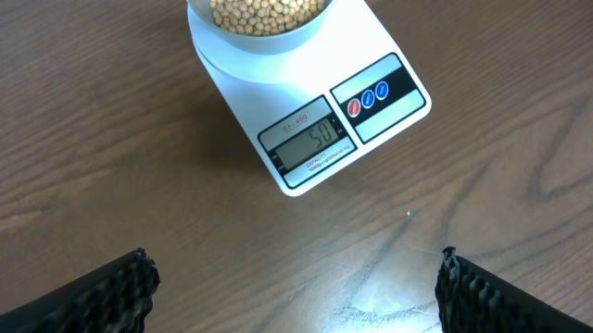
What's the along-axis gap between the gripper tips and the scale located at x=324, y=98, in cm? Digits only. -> 18.5
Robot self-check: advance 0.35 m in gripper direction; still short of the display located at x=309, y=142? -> Nope.
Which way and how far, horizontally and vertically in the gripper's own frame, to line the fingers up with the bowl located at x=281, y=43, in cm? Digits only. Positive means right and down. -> -1.2, -5.7
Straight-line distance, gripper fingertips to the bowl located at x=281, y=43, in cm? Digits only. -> 17.2
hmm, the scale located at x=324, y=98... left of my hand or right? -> right
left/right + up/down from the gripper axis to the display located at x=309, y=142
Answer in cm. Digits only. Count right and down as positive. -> 1.0, 2.2
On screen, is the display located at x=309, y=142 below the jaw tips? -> Nope.
